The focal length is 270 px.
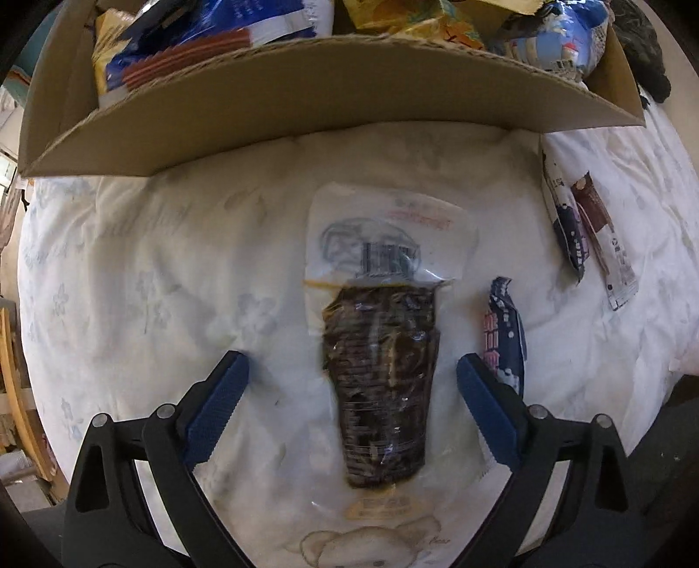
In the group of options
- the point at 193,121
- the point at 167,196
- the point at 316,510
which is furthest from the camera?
the point at 167,196

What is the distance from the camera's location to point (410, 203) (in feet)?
0.39

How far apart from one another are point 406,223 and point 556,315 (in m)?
0.10

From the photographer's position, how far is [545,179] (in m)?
0.12

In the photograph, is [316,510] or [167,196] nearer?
[316,510]

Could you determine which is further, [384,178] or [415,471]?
[384,178]

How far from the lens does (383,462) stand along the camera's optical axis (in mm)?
92

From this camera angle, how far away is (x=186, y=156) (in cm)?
10.6

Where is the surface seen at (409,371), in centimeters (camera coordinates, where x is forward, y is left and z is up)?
(10.5, -2.4, -3.8)

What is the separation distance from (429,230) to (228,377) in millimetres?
105

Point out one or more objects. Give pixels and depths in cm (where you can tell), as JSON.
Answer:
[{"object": "purple bar", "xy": [563, 223], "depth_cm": 11.2}, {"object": "sheet", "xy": [153, 284], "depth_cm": 10.5}, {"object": "box", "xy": [305, 114], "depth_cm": 9.4}, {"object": "dark packet", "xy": [380, 385], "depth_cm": 10.3}, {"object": "navy bar", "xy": [506, 331], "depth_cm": 9.8}, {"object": "brown bar", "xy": [599, 231]}]

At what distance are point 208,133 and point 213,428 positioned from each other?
0.11 meters

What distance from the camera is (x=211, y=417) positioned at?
0.07 metres

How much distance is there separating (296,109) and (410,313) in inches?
3.68

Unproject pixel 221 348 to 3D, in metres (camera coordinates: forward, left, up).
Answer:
(0.104, 0.056, -0.029)

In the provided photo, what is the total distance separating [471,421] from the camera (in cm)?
10.2

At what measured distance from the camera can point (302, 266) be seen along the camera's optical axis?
11.2cm

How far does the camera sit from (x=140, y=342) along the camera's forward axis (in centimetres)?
9.9
